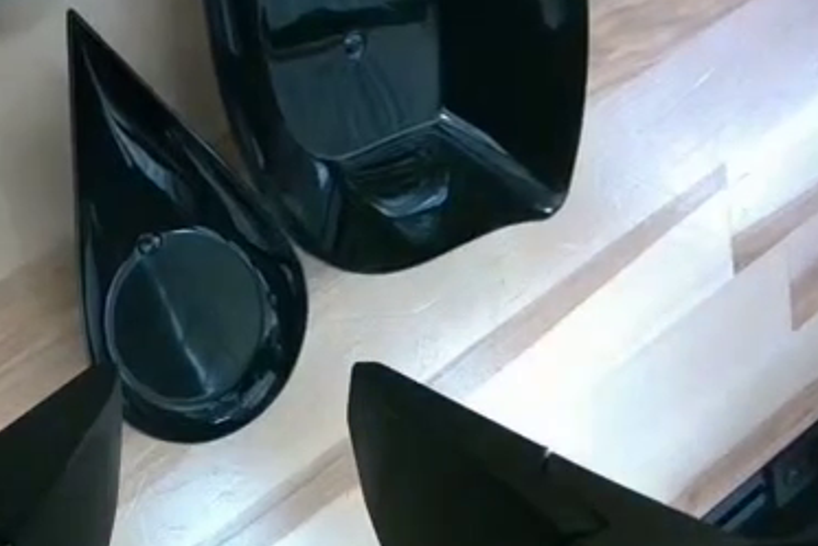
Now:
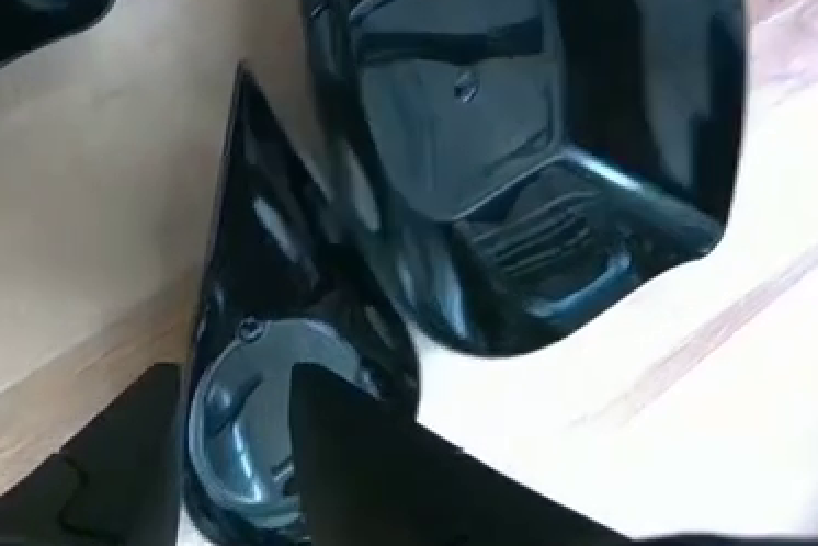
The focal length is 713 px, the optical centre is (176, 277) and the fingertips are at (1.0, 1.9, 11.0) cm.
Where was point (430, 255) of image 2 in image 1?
[318, 188]
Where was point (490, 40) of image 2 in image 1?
[382, 10]
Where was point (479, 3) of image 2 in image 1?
out of view
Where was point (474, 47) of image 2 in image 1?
[367, 15]
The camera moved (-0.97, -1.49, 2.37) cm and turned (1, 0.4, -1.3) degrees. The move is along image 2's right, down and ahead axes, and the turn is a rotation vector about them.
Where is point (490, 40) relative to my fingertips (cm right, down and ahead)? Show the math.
Same point in image 1: (382, 10)
Lens distortion: small
With the camera's turn undone = (382, 10) rotated by (-1, -0.4, 1.3) degrees = (381, 29)
Shift in x = 381 - 490 = -109 px
Pixels from centre = 381 - 176 = 205 px
Depth = (focal length * move right - pixels from centre * move ahead) / shift = (713 * (-0.97) - 205 * 2.37) / (-109) = (-691.61 - 485.85) / (-109) = -1177.46 / (-109) = 10.8 cm
Right of the camera = (x - centre x) * depth / focal length = (490 - 176) * 10.8 / 713 = 4.8 cm
Down from the camera = (y - centre y) * depth / focal length = (40 - 277) * 10.8 / 713 = -3.6 cm
From the fingertips = (right, down, depth) - fingertips = (4.8, -3.6, 10.8) - (1.0, 1.9, 11.0) = (3.8, -5.5, -0.2) cm
Between the fingers? no
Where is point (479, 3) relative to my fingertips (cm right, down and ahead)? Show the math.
Same point in image 1: out of view, so can't triangulate
Depth ~ 10.9 cm
Right of the camera = (x - centre x) * depth / focal length = (479 - 176) * 10.9 / 713 = 4.6 cm
Down from the camera = (y - centre y) * depth / focal length = (3 - 277) * 10.9 / 713 = -4.2 cm
From the fingertips = (right, down, depth) - fingertips = (4.6, -4.2, 10.9) - (1.0, 1.9, 11.0) = (3.6, -6.1, -0.1) cm
Between the fingers? no
